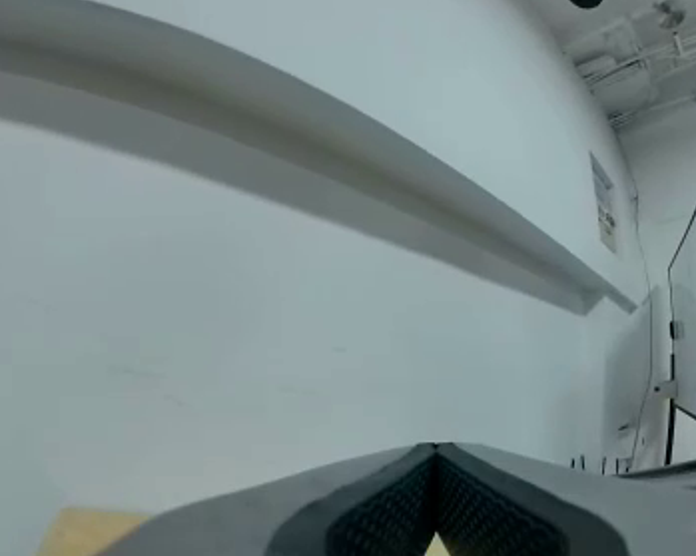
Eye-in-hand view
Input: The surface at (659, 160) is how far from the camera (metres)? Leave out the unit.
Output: 1.471
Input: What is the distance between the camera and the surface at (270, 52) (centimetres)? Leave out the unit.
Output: 45.6
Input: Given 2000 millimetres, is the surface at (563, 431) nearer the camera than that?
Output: yes
